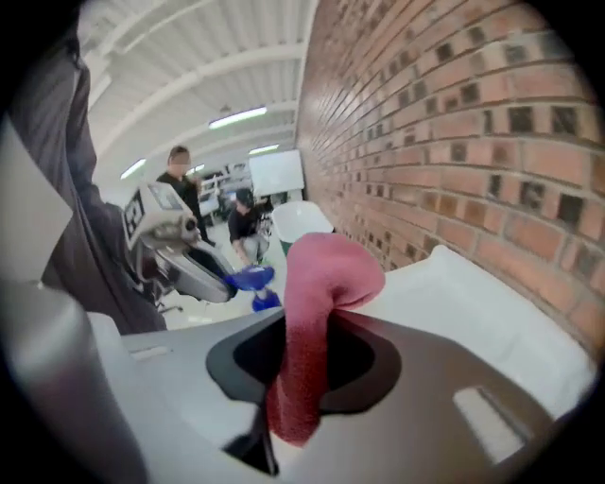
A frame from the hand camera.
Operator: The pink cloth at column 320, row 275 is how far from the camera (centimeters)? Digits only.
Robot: 8.4
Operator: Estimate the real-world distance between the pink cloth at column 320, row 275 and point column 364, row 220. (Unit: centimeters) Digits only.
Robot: 75.3
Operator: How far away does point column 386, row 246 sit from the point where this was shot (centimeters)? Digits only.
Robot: 58.5
